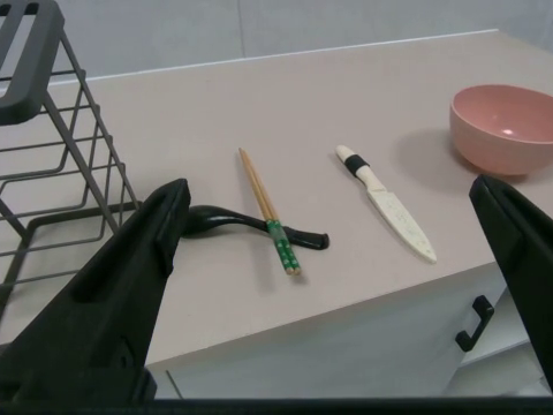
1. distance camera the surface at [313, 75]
708 mm.
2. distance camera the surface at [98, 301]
85 mm.
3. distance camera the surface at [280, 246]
345 mm.
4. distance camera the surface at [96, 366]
70 mm.
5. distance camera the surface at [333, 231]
394 mm.
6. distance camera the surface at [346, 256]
367 mm.
